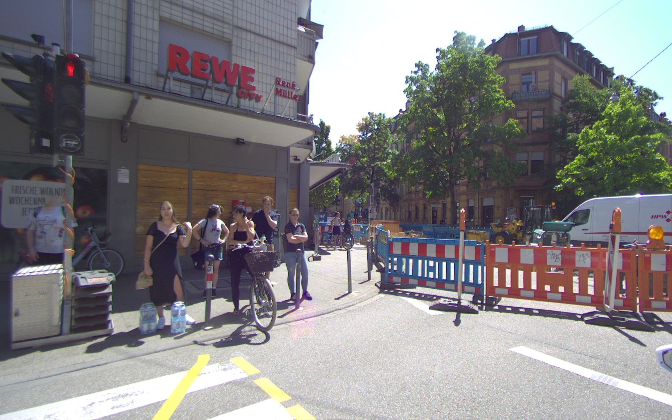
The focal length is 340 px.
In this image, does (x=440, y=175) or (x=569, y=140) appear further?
(x=440, y=175)

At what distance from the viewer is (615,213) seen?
47.2 ft

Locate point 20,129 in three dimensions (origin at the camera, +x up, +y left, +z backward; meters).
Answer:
(1.60, 6.36, -6.88)

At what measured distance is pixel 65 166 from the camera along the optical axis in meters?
7.27

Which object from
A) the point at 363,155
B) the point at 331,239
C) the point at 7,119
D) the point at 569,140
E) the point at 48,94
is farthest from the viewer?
the point at 363,155

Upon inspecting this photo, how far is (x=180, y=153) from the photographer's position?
8644 mm

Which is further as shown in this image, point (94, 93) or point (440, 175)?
point (440, 175)

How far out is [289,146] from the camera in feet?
34.4

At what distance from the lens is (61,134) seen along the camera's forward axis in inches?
160

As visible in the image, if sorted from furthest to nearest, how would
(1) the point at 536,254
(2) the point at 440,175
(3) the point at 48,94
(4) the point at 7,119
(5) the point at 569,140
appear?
(2) the point at 440,175
(5) the point at 569,140
(4) the point at 7,119
(1) the point at 536,254
(3) the point at 48,94

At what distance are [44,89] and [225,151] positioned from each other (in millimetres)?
5356

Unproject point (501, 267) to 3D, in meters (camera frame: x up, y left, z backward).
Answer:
(-1.59, -4.90, -10.38)

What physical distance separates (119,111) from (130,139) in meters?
0.68

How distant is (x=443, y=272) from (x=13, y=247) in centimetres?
965

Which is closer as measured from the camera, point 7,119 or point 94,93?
point 94,93

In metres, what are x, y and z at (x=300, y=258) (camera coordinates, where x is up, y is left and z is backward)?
(-0.81, 0.69, -6.25)

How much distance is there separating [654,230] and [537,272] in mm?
7989

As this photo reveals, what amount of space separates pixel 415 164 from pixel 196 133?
2596 centimetres

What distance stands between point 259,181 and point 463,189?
33365 mm

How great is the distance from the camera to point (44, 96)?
4.12 metres

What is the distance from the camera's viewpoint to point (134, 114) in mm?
7677

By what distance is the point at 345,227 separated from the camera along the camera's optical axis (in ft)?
51.3

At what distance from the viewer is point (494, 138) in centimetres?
2854
